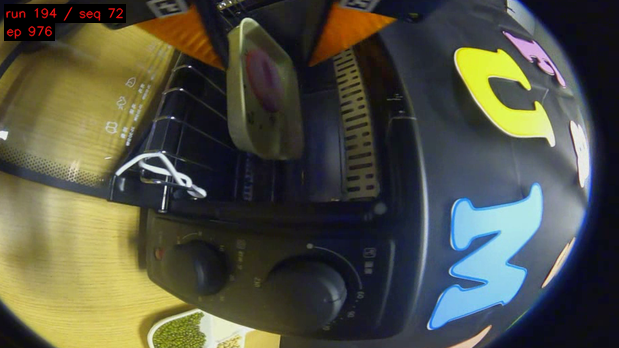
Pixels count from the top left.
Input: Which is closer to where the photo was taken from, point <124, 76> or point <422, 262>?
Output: Point <422, 262>.
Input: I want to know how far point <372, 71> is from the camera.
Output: About 10.2 cm.
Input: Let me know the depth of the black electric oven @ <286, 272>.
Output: About 7.9 cm.
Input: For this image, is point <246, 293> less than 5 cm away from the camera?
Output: No.
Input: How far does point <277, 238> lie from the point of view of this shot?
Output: About 9.3 cm.
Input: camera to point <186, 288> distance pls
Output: About 8.6 cm.
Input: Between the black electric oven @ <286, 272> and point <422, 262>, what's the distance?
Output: About 5.7 cm.
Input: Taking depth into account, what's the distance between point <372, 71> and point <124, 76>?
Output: About 17.8 cm.
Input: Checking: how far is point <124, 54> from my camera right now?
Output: About 9.7 cm.
